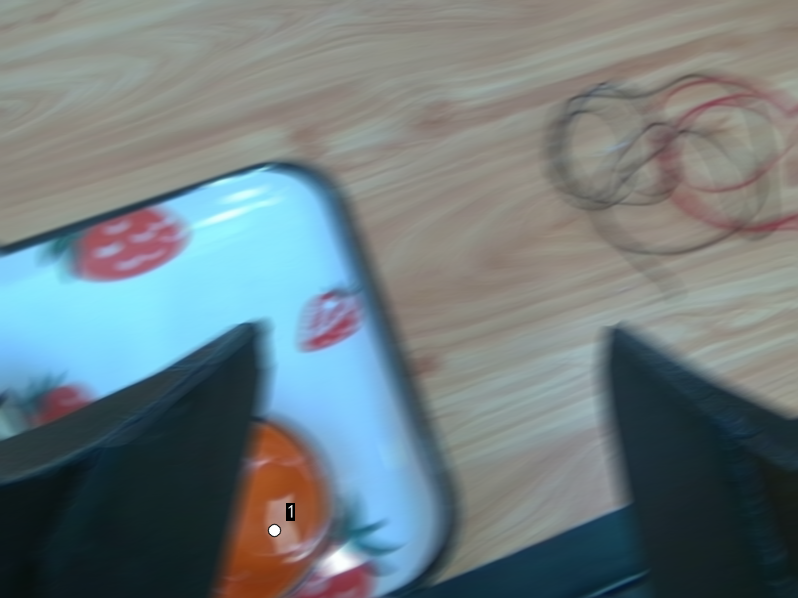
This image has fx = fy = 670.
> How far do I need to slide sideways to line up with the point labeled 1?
7.1cm to the left
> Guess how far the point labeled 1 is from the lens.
28.8cm
